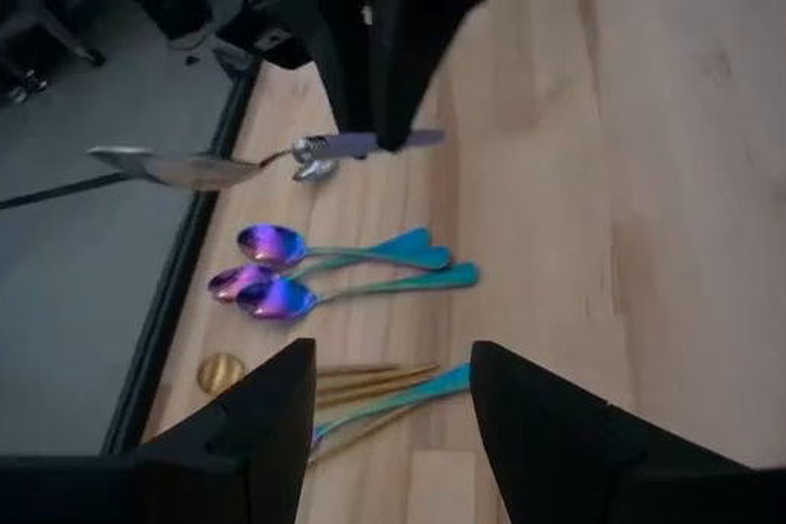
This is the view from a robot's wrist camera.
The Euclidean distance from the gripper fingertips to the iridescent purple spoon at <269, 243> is 37cm.
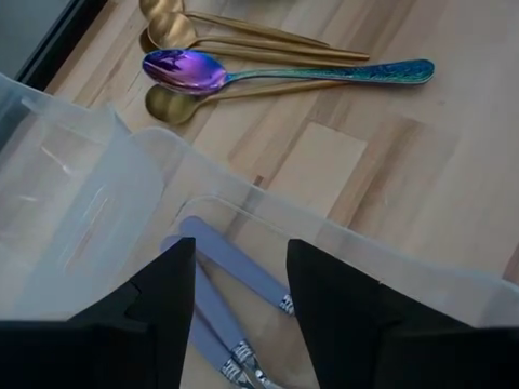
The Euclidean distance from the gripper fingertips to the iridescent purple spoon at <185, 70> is 20cm.
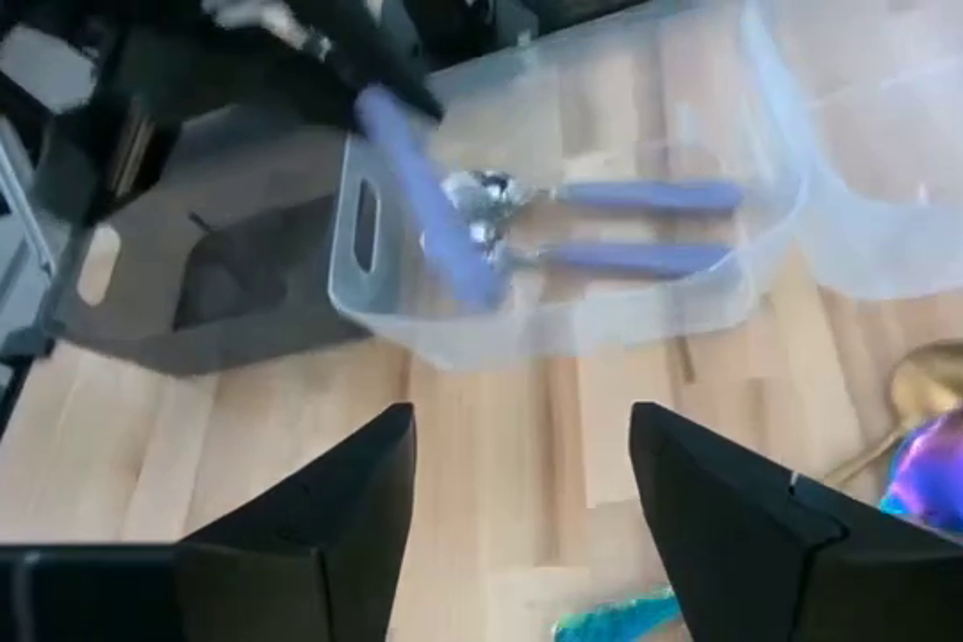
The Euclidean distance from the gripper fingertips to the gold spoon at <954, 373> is 20cm.
